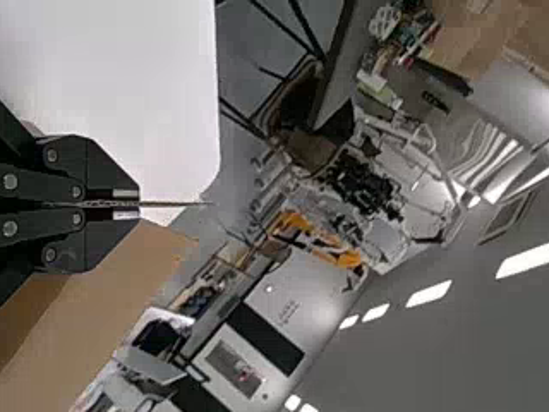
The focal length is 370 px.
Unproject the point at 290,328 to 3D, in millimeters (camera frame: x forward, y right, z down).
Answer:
(9870, 438, 3268)

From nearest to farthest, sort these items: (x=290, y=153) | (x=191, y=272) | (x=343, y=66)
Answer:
1. (x=343, y=66)
2. (x=290, y=153)
3. (x=191, y=272)

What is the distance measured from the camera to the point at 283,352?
31.699 ft

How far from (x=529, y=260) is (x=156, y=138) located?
4.173m

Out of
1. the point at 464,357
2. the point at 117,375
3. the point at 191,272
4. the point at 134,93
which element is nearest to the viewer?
the point at 134,93

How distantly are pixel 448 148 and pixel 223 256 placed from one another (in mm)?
3147

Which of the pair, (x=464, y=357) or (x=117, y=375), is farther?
(x=464, y=357)

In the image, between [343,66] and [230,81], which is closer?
[343,66]

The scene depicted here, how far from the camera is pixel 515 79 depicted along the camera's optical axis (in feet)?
14.523

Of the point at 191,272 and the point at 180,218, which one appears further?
the point at 191,272

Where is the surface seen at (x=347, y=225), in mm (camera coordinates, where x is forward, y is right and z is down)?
(4155, 821, 222)

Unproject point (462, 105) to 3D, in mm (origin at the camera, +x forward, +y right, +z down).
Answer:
(4021, 2086, -1117)

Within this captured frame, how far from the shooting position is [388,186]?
288.3 centimetres

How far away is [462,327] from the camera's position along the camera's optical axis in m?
3.983

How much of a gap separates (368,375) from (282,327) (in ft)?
14.925

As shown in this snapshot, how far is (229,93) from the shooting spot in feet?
7.592

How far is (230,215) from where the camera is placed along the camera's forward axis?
4.089 meters

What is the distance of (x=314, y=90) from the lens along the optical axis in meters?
1.987

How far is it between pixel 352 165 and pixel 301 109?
3.673ft

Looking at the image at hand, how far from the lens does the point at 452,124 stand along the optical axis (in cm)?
418.2

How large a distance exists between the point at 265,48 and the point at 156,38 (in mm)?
2128

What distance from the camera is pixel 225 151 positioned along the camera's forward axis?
289.7 cm

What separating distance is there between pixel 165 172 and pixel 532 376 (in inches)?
122.40
